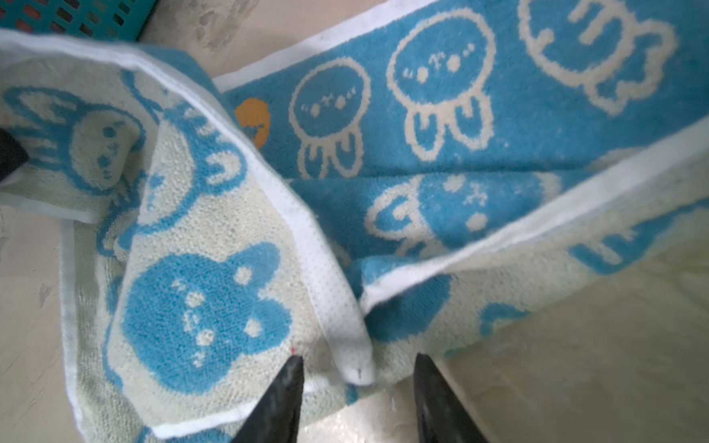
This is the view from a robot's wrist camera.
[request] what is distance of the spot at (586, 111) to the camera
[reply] Estimated at 104 mm.
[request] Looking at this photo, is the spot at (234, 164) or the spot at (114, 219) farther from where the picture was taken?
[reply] The spot at (114, 219) is the more distant one.
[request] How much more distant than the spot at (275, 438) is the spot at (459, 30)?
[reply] 64 mm.
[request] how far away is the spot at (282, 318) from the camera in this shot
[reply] Estimated at 101 mm.
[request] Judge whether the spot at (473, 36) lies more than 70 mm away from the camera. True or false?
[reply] true
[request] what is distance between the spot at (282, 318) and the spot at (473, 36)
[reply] About 143 mm apart.
